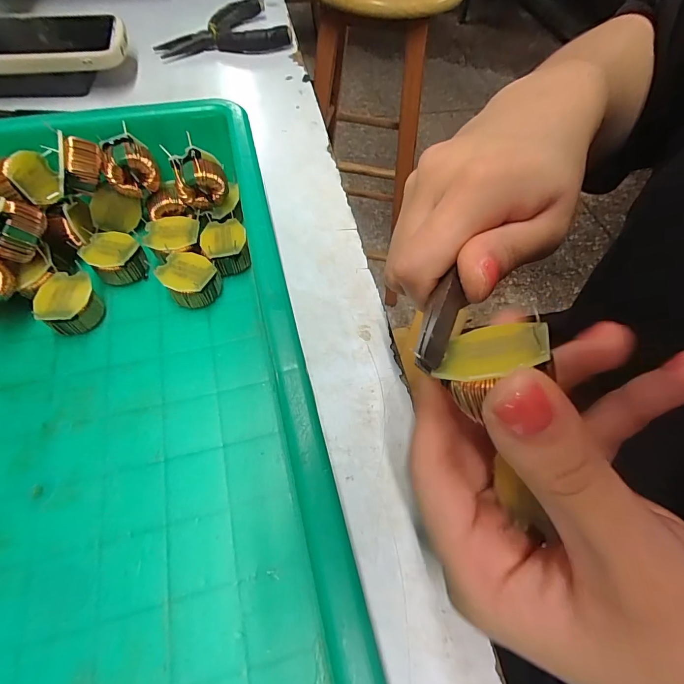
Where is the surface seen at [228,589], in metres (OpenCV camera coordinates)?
(-0.045, 0.097, 0.149)

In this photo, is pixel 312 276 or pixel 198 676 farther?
pixel 312 276

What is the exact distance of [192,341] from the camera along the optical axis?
0.677ft

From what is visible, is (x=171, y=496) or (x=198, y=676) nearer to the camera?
(x=198, y=676)

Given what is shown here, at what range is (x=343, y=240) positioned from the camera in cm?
25.2

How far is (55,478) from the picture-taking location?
168 millimetres

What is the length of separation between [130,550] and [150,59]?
0.422 m

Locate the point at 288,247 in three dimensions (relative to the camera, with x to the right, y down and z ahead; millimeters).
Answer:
(-35, -61, 246)

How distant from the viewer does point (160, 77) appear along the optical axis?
0.349m

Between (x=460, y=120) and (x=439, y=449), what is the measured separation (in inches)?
76.55

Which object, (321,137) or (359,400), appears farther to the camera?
(321,137)

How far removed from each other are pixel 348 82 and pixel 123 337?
209.6 centimetres

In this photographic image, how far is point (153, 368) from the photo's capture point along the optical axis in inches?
7.79

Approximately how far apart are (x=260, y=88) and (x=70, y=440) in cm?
33.6

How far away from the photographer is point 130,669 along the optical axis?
137mm

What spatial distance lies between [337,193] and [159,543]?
23.6 cm

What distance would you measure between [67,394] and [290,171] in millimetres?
206

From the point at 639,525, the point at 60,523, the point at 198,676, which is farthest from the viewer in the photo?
the point at 60,523

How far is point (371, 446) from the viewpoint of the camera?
7.16 inches

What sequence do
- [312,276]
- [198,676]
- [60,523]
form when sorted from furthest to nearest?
[312,276]
[60,523]
[198,676]

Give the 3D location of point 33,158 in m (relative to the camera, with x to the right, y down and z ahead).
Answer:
(-0.167, -0.100, 0.206)

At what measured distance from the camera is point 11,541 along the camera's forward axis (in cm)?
15.6

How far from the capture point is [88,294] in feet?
0.651
